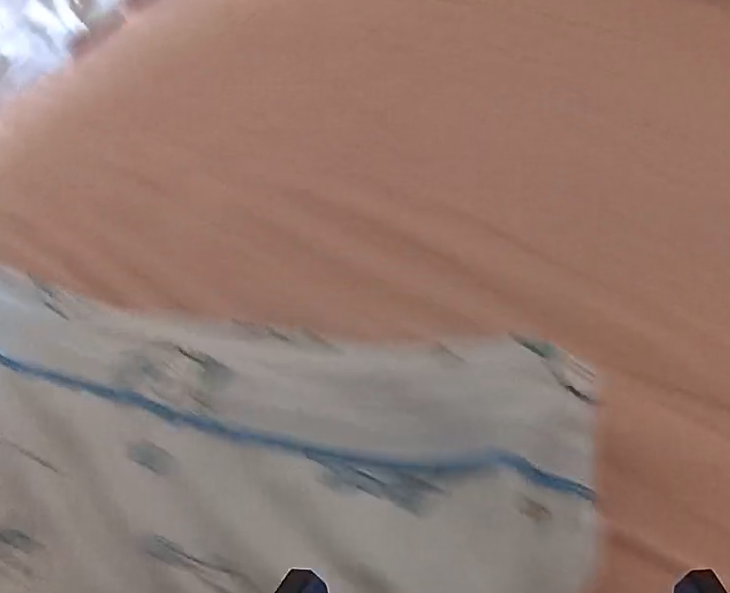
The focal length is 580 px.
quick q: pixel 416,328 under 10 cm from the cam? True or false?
false

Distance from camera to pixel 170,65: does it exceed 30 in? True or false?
false

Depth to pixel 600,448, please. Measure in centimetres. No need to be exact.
The camera is 17 cm from pixel 600,448.

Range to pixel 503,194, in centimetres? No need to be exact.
26 cm or so.

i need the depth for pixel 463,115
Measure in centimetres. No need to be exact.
Somewhere near 30 cm.

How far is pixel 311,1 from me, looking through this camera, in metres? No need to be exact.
0.45 m from the camera.

